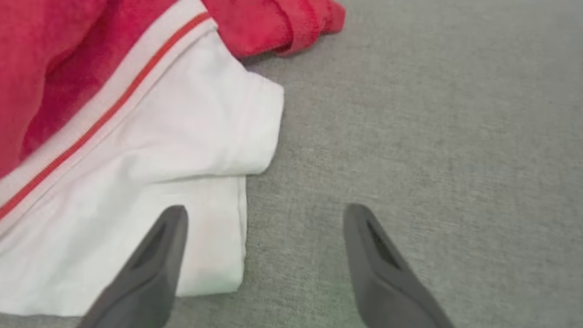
Operator: Which one is more distant from the lens: the surface at (x=461, y=36) or the surface at (x=63, y=212)?
Robot: The surface at (x=461, y=36)
Operator: What is the distance between the surface at (x=184, y=46) and the surface at (x=501, y=0), measured point to point in centimeters?
Robot: 24.0cm
Operator: For this image, determine the depth of the surface at (x=13, y=8). Measure in centimeters.
Robot: 12.5cm
Operator: Which is closest to the camera between the surface at (x=501, y=0) and the surface at (x=534, y=109)?
Robot: The surface at (x=534, y=109)
